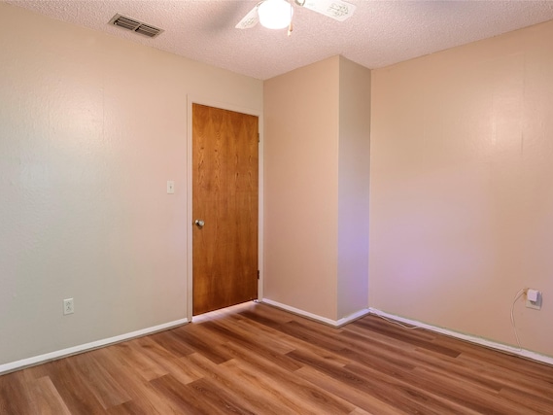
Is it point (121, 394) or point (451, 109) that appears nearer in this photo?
point (121, 394)

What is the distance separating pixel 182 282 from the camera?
3212 mm

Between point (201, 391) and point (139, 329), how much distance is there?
106 centimetres

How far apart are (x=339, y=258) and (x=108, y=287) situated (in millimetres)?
1945

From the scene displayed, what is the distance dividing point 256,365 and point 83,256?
4.96ft

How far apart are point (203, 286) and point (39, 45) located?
7.58ft

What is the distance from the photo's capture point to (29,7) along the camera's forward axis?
2318 millimetres

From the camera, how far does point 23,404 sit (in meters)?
1.99

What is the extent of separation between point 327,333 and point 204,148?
201 cm

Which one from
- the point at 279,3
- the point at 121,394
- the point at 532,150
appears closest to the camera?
the point at 279,3

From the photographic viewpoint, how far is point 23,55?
234cm

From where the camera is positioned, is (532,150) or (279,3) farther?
(532,150)

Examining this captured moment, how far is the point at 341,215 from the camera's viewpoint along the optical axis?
10.4ft

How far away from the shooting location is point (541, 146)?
2.50 meters

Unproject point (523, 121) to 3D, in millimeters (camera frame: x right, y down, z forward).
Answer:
(1804, -632, 2573)

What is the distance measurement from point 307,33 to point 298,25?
142 mm

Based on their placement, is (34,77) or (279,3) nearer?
(279,3)

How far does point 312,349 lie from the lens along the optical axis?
271 centimetres

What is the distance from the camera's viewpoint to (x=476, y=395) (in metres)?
2.09

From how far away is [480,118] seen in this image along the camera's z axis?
9.09 feet

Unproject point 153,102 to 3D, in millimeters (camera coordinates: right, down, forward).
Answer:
(-1041, -885, 2963)

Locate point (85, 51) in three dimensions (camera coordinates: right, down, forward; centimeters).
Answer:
(-142, -115, 260)

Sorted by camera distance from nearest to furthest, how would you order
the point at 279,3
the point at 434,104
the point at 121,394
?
1. the point at 279,3
2. the point at 121,394
3. the point at 434,104
